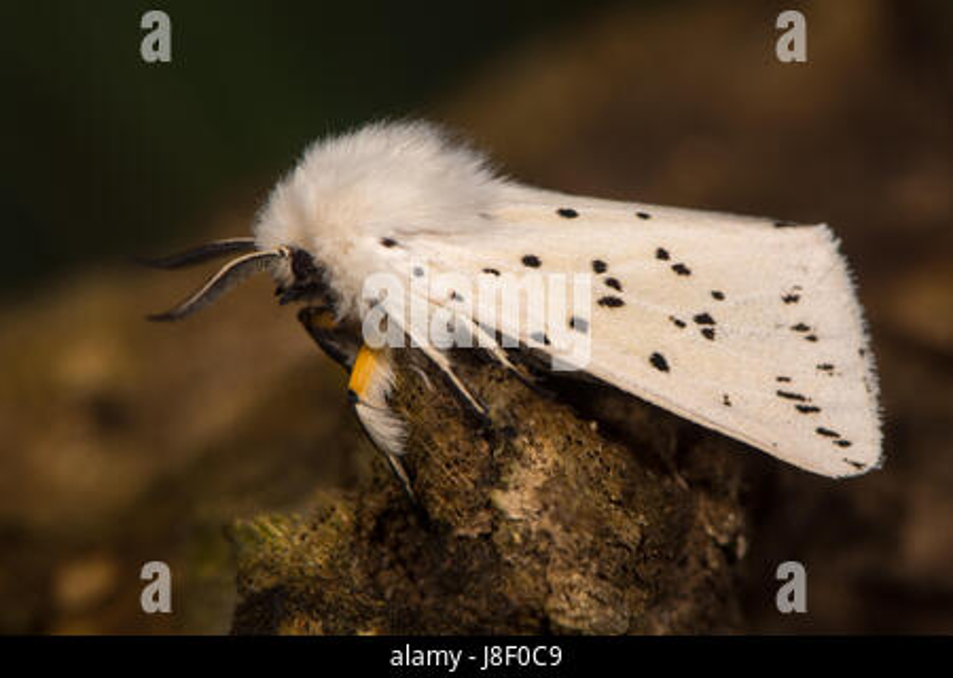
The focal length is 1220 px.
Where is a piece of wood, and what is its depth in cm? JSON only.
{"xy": [511, 522], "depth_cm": 3.6}
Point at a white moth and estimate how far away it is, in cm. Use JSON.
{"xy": [644, 263], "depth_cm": 4.0}
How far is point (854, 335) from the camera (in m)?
0.040
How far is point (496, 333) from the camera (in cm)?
3.9
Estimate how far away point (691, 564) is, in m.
0.039
